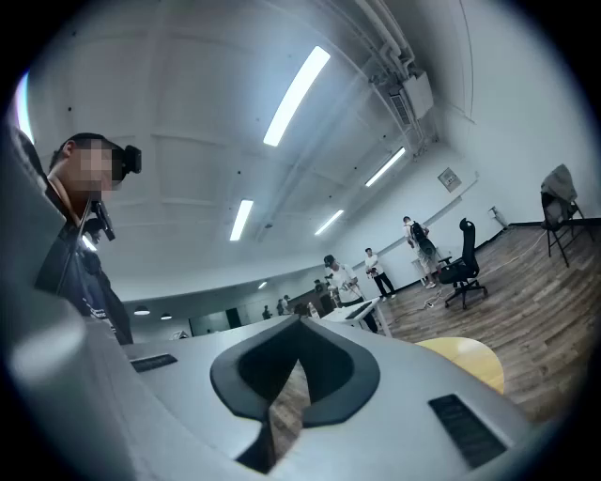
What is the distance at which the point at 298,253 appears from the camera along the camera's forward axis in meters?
5.48

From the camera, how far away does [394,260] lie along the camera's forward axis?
3984 mm

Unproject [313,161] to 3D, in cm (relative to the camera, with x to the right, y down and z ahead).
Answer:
(28.3, -158.3, 265.1)

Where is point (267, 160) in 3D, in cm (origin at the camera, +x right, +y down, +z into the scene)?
(-63.7, -158.2, 258.6)

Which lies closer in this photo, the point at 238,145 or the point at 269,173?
the point at 238,145

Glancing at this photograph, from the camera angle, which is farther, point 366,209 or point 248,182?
point 366,209

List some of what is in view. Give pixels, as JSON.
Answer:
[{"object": "table", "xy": [470, 362]}]

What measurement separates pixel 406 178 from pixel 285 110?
412.0 cm

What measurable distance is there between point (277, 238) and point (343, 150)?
3.36 m

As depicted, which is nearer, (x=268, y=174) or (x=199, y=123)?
(x=199, y=123)

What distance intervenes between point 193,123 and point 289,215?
3.17m

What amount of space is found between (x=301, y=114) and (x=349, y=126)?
3.400 feet

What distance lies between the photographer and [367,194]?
4.35 meters

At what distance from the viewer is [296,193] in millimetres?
3501

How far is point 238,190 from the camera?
2920 mm

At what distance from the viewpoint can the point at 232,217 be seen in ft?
11.42

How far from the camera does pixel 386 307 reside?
10.470ft

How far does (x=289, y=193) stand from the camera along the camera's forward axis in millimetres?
3309
